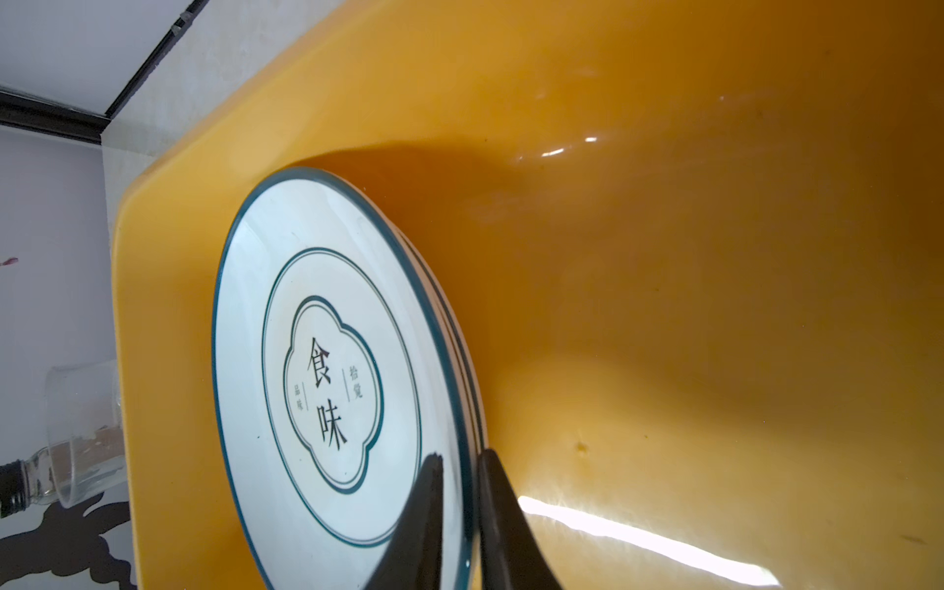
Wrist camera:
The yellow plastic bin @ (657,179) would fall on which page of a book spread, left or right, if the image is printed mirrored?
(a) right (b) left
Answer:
b
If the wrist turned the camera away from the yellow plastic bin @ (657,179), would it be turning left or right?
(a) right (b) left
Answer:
b
